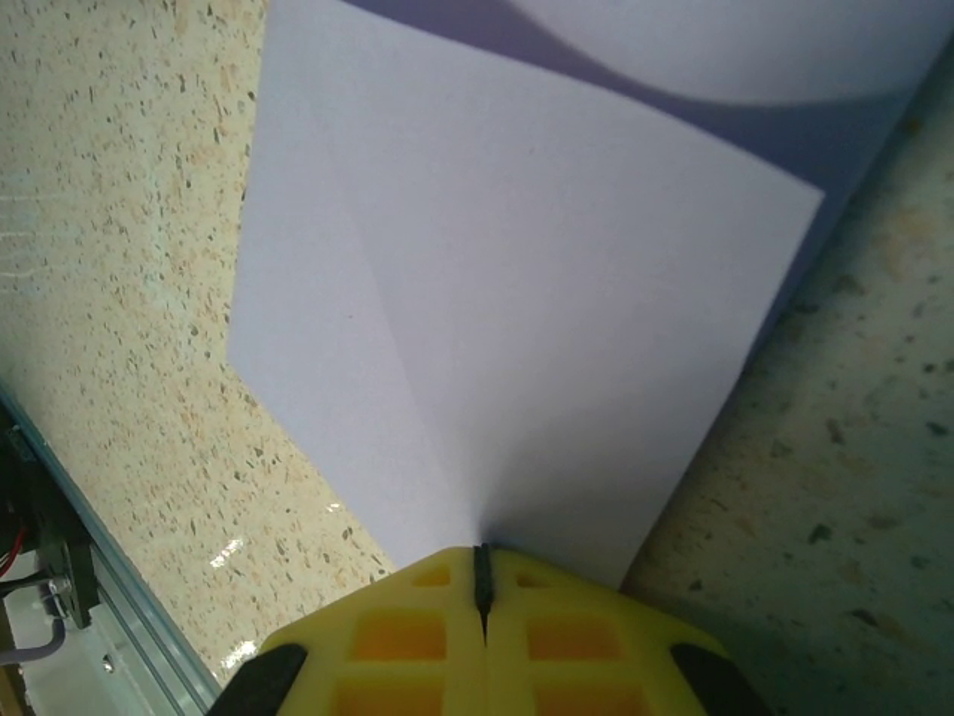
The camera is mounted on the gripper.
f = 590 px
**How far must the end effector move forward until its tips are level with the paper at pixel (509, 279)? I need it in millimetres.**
Roughly 5 millimeters.

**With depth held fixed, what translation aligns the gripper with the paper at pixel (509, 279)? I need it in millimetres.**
Right by 2 millimeters, then up by 48 millimeters.

